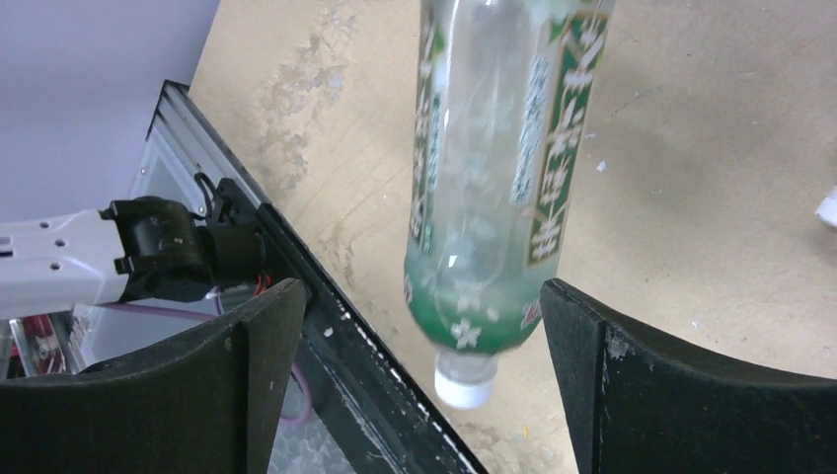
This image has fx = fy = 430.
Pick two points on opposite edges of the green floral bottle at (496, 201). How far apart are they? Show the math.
Actual size ≈ 5.9 cm
Opposite edges: (412, 196), (567, 206)
Size in pixels = √((567 - 412)² + (206 - 196)²) = 155 px
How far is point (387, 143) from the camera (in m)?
0.376
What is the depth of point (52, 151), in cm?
53.8
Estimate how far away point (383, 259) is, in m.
0.384
